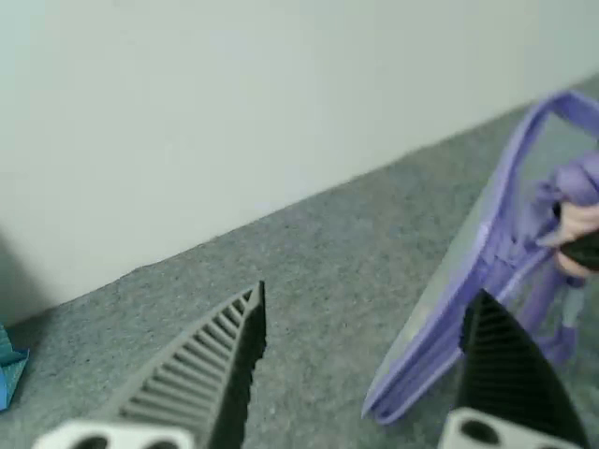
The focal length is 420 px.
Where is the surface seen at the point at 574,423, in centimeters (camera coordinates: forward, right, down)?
(7.3, 4.8, 3.5)

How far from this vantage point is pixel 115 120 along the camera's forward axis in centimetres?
47.1

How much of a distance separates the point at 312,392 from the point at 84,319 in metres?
0.306

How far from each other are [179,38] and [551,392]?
1.565ft

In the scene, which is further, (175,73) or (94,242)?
(94,242)

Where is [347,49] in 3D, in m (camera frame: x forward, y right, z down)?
(0.517, 0.061, -0.215)

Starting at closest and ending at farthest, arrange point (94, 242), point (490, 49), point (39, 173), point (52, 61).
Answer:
point (52, 61), point (39, 173), point (94, 242), point (490, 49)

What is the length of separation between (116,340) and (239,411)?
0.404 m

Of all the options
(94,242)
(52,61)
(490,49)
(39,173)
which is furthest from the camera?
(490,49)

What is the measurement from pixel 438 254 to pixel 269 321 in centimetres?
18.2

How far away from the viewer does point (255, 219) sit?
0.577 metres

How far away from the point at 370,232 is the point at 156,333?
0.844 feet

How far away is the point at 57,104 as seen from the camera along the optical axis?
44.6 centimetres

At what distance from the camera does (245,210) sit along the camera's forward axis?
56.7 cm

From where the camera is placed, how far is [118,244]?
529mm

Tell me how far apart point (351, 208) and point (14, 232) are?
0.396 meters

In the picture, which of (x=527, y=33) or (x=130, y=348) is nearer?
(x=130, y=348)

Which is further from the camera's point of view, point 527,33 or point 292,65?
point 527,33

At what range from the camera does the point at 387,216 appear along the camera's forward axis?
1.648 feet

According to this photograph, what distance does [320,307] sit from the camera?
40.9 cm

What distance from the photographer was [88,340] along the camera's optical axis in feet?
1.511

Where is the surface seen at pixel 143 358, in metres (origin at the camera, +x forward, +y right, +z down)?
(0.416, -0.151, 0.131)

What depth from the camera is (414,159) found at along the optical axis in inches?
23.58
